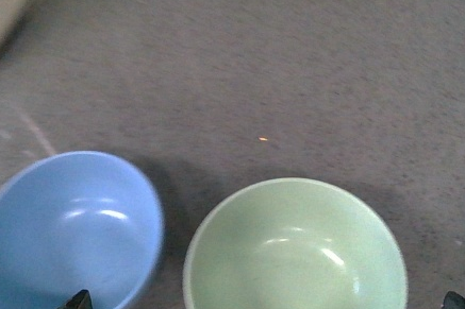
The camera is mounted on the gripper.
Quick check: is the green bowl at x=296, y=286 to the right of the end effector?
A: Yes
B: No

A

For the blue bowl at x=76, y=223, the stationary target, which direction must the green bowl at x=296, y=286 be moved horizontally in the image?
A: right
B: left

B

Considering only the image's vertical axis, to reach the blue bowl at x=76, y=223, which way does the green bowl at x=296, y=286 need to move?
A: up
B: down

A

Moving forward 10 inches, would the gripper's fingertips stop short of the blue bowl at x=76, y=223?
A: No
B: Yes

A

